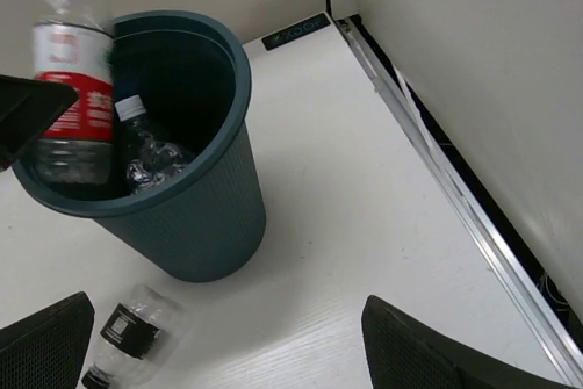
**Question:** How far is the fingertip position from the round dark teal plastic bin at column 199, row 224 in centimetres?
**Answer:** Roughly 28.5 cm.

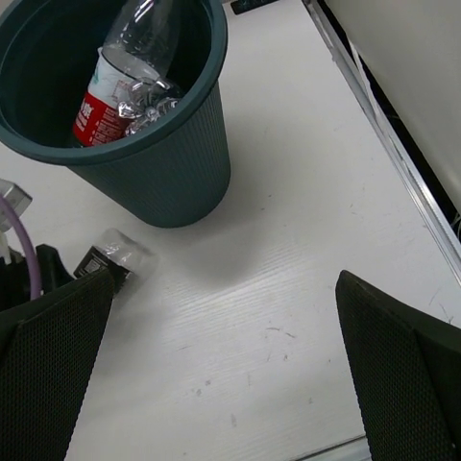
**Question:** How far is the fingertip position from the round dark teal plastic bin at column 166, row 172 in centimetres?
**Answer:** Roughly 23.4 cm.

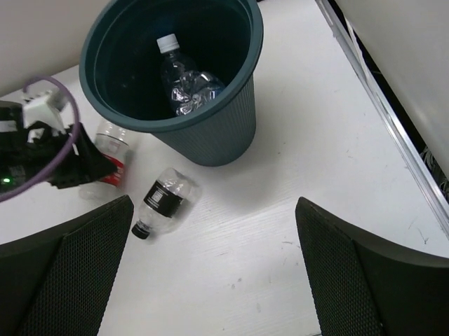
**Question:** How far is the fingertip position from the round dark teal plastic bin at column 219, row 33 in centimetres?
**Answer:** Roughly 33.8 cm.

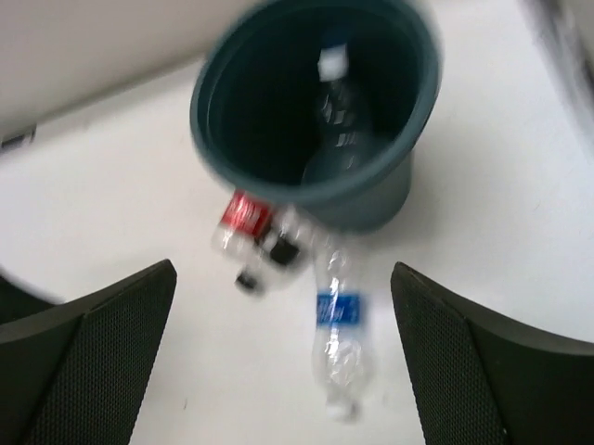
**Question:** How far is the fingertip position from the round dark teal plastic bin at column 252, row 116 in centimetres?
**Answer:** Roughly 32.9 cm.

